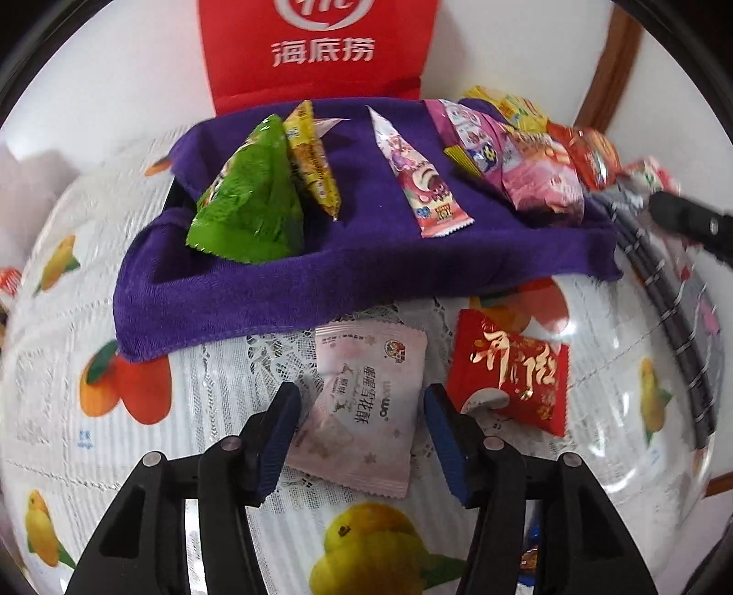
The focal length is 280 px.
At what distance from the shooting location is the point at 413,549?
9.2cm

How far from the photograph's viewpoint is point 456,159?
170 millimetres

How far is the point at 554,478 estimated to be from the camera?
5.9cm

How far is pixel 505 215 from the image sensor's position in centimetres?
19.1

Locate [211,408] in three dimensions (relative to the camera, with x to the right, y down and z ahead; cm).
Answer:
(-7.1, 4.2, 11.5)

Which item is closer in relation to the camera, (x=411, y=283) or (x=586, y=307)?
(x=411, y=283)

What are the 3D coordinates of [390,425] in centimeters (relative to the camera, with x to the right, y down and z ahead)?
(1.2, 4.7, 11.8)

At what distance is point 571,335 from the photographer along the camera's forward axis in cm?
15.0

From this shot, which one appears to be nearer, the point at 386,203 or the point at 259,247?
the point at 259,247

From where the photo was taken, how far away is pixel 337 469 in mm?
109

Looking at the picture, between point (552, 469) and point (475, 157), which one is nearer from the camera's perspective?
point (552, 469)

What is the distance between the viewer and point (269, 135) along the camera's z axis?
0.117 meters

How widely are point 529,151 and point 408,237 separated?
0.114 m

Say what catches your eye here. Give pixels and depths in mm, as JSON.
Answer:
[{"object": "pale pink snack packet", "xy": [362, 408], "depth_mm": 119}, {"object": "pink stick pack", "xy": [419, 188], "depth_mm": 165}, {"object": "green bag", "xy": [250, 206], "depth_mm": 103}, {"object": "towel", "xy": [275, 293], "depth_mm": 114}, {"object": "yellow packet", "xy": [314, 160], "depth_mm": 135}]

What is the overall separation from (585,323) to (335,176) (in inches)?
8.45

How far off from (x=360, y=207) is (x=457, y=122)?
0.363 feet

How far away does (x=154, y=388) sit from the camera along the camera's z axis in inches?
4.50

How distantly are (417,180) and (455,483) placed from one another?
167 millimetres
